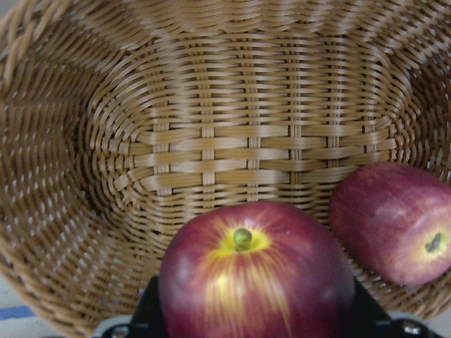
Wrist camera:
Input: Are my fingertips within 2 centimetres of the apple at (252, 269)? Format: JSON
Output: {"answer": false}
